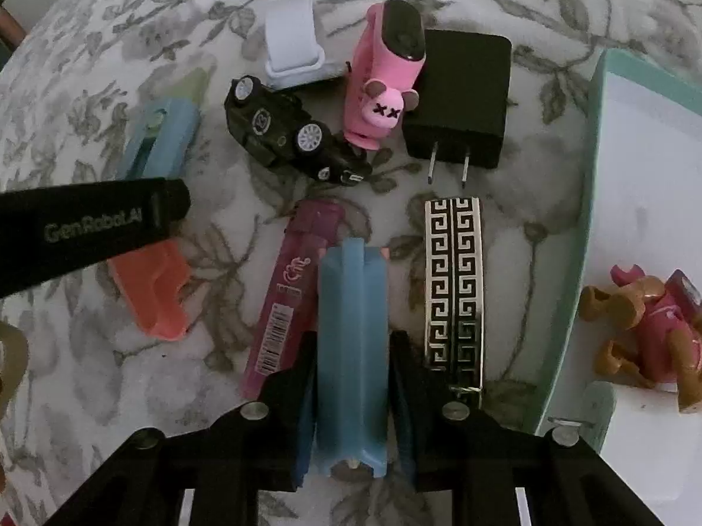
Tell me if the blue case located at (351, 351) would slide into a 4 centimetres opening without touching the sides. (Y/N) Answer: Y
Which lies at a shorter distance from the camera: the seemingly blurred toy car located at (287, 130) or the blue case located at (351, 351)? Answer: The blue case
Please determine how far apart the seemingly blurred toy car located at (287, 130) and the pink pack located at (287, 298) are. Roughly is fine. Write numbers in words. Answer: Six centimetres
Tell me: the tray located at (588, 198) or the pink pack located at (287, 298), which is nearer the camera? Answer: The tray
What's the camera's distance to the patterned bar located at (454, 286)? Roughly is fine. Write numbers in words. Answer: Twelve centimetres
